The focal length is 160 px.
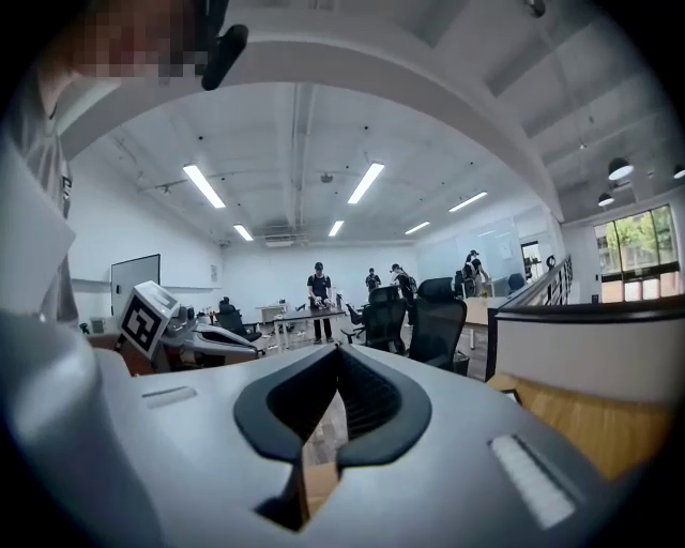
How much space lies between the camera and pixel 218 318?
255.3cm

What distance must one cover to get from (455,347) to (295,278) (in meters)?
5.319

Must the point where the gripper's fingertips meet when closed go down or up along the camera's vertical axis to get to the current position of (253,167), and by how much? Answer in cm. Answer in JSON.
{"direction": "up", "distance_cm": 199.3}

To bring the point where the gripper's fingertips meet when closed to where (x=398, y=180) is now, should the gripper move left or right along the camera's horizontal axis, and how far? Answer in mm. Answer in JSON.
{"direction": "right", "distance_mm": 1542}

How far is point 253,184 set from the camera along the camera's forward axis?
3014 mm

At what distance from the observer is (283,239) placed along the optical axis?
214.74 inches

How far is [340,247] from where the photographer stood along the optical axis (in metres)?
6.061

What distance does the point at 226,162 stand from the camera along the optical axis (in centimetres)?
221.4

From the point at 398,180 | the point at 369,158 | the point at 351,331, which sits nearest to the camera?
the point at 351,331

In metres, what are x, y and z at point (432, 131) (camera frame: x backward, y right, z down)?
(-2.275, 1.748, -2.647)

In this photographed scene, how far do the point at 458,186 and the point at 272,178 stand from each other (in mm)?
5347

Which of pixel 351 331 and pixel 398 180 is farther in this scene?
pixel 398 180

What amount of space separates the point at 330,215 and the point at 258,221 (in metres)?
2.384

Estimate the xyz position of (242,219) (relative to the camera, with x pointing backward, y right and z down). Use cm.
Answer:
(-430.2, -298.1, -148.4)

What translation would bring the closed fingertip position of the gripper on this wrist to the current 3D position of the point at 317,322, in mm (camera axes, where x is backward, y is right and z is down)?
(-3472, -550, 1177)

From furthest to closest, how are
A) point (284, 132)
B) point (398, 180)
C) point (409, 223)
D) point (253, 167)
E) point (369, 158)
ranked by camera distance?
point (409, 223) → point (398, 180) → point (369, 158) → point (253, 167) → point (284, 132)

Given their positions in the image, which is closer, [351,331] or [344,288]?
[351,331]

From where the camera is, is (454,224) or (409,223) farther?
(409,223)

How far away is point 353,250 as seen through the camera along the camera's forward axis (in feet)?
20.128

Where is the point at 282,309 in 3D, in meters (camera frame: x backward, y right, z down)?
(-5.263, -2.045, 1.397)

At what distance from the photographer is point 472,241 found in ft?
14.436

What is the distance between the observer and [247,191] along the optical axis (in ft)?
10.383

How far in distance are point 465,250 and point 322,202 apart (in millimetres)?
4920

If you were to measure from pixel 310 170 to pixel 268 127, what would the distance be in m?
1.193

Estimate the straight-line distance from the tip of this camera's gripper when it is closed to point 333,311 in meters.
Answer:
2.872

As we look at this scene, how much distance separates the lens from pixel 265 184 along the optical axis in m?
3.130

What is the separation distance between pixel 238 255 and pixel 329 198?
12.515 ft
